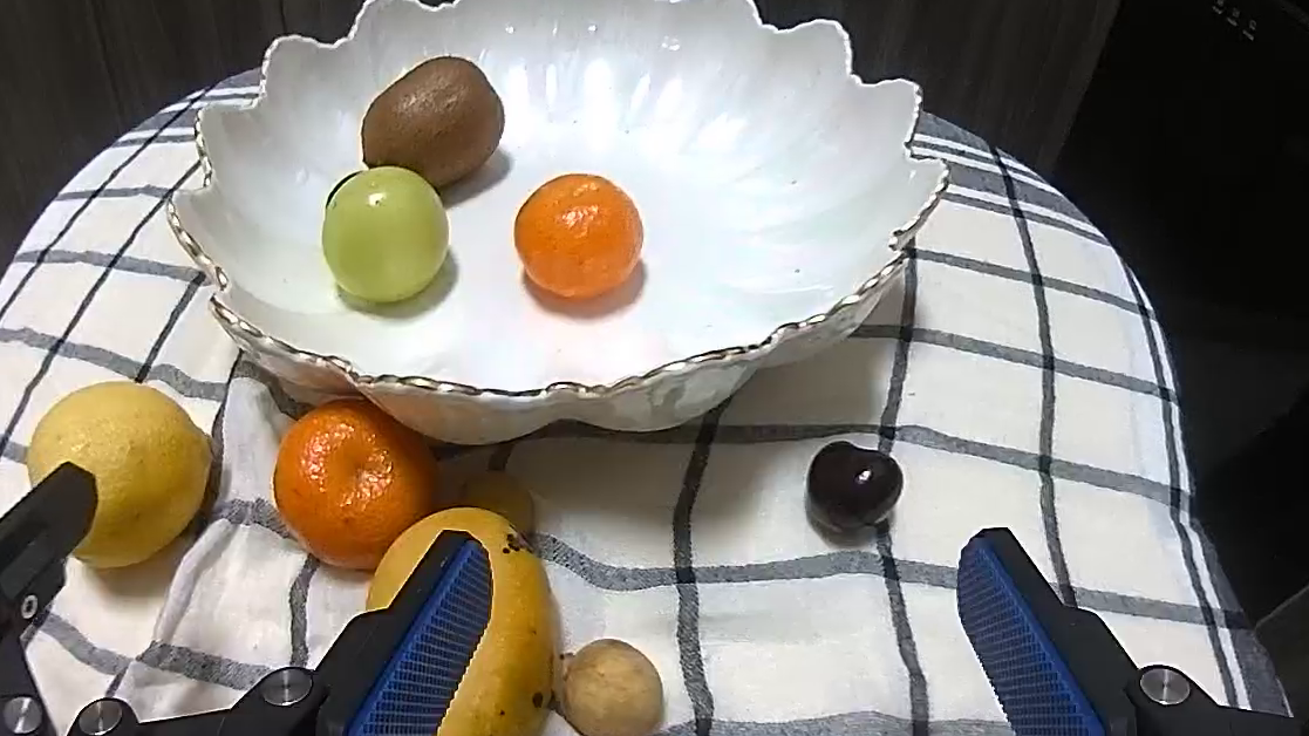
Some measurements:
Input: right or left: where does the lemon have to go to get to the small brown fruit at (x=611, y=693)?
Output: right
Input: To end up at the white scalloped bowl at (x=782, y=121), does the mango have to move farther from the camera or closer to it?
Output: farther
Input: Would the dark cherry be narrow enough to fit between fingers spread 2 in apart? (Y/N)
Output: Y
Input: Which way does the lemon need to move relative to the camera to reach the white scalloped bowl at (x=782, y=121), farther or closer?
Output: farther
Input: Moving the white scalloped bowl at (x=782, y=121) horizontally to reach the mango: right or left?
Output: left
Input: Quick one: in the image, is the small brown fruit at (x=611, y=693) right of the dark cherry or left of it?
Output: left
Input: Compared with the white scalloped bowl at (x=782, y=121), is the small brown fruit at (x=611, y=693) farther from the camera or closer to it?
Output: closer
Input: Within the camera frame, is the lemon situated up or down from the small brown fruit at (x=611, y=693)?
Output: up
